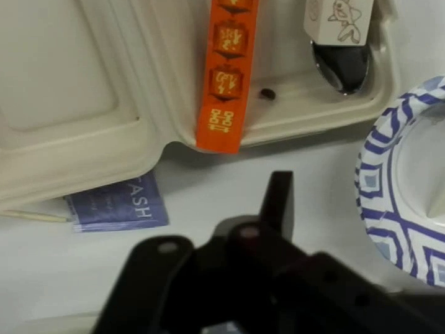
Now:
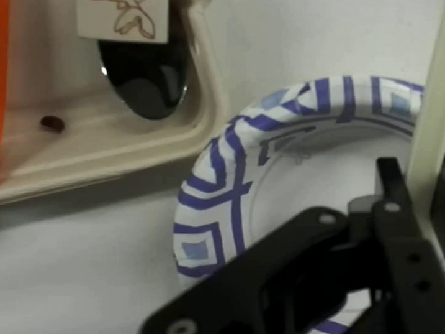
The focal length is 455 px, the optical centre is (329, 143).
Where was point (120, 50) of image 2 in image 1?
[333, 49]
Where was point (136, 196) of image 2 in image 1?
[316, 144]
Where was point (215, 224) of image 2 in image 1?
[381, 164]
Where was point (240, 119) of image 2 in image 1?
[411, 96]
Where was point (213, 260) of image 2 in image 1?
[377, 188]
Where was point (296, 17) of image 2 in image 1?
[442, 22]
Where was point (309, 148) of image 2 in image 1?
[443, 114]
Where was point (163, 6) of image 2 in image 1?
[367, 22]
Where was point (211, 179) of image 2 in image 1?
[389, 135]
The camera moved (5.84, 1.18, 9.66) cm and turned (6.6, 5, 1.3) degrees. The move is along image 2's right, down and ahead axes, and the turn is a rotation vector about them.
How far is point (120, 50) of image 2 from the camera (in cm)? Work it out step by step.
In image 1: (333, 49)
Lens distortion: small
Without the rotation = (333, 49) rotated by (-6.6, -5, -1.3) degrees = (292, 103)
Parallax in x = 292 - 120 = 172 px
Pixels from centre = 292 - 329 = -37 px
Depth = (focal length * move right - pixels from centre * move ahead) / parallax = (455 * 5.84 - (-37) * 9.66) / 172 = (2657.2 - (-357.42)) / 172 = 3014.62 / 172 = 17.5 cm
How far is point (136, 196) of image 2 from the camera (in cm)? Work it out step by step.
In image 1: (316, 144)
Lens distortion: small
Without the rotation = (316, 144) rotated by (-6.6, -5, -1.3) degrees = (276, 198)
Parallax in x = 276 - 136 = 140 px
Pixels from centre = 276 - 329 = -53 px
Depth = (focal length * move right - pixels from centre * move ahead) / parallax = (455 * 5.84 - (-53) * 9.66) / 140 = (2657.2 - (-511.98)) / 140 = 3169.18 / 140 = 22.6 cm
